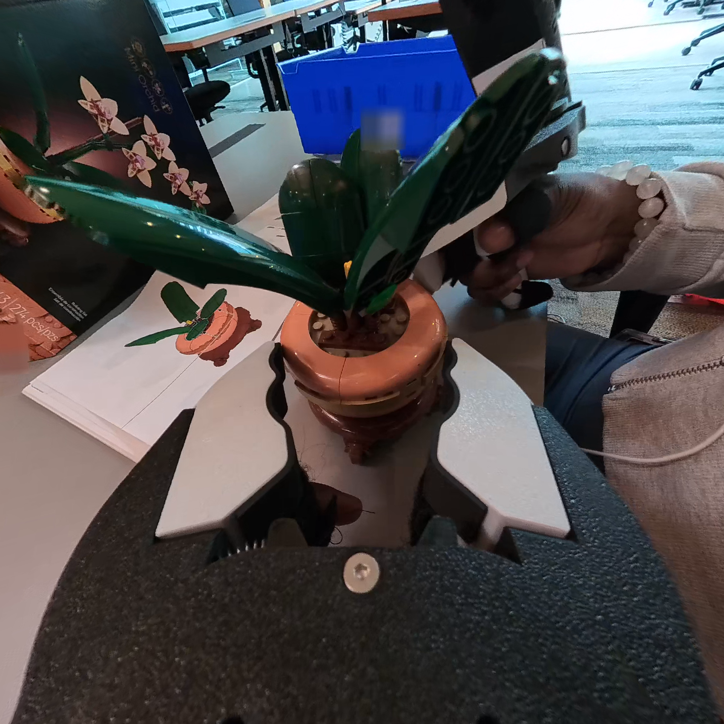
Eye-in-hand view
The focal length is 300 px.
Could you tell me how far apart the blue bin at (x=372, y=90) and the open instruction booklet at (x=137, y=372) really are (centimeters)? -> About 42.2 cm
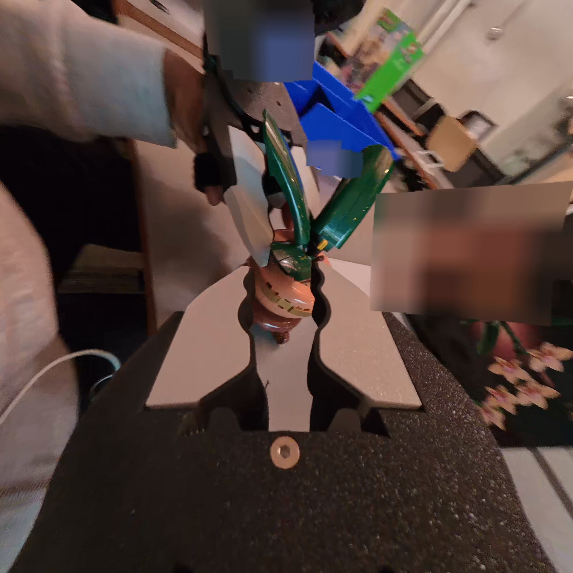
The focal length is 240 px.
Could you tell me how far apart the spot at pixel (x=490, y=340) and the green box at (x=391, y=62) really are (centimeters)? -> About 84.5 cm
